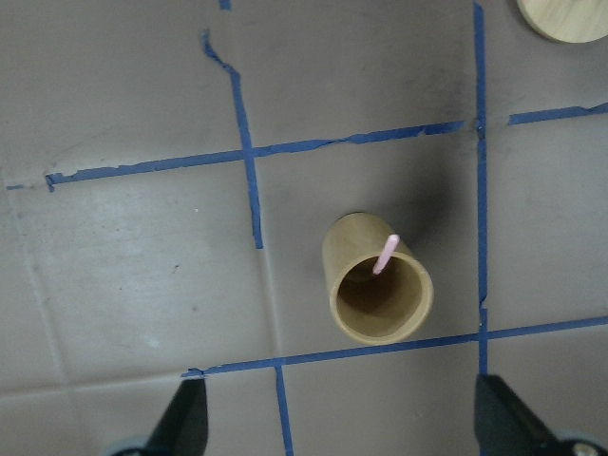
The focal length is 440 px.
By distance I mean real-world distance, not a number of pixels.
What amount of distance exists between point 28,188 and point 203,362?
0.859ft

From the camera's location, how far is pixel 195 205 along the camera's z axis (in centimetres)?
45.6

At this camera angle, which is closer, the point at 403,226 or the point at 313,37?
the point at 313,37

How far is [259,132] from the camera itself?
0.438 metres

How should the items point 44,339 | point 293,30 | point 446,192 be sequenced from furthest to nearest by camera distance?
point 44,339
point 446,192
point 293,30

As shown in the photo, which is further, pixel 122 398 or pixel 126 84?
pixel 122 398

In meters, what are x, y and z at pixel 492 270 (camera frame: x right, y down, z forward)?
(0.201, 0.050, 0.483)

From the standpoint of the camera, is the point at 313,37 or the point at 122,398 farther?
the point at 122,398

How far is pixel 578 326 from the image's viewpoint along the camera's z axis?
1.655 ft

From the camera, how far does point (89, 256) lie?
1.533 ft

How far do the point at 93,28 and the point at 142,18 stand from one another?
4.7cm

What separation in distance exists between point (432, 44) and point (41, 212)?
42.9cm

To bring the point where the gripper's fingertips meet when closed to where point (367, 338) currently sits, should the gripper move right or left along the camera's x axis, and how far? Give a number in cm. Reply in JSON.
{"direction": "right", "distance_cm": 3.6}

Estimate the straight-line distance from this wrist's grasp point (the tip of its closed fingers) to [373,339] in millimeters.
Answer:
207

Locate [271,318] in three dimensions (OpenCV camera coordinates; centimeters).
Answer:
(-4.3, 10.5, 49.1)

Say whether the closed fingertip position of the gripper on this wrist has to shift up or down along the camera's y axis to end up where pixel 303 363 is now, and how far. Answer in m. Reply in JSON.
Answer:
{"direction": "down", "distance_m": 0.100}

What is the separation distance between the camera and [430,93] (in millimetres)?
433

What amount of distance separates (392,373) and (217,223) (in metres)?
0.268

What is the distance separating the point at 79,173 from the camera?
17.49 inches

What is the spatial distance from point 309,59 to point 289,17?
42 mm

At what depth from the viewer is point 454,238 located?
0.473 meters

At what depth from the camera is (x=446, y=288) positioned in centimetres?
48.7

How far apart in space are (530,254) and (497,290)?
5.3cm

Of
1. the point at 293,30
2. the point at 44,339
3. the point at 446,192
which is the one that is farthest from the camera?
the point at 44,339

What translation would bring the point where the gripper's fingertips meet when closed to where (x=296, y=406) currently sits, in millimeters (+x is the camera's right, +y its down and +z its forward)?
(-26, 156, 362)

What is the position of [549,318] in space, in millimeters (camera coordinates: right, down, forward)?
(274, 107, 501)

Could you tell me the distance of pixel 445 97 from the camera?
43.5 cm
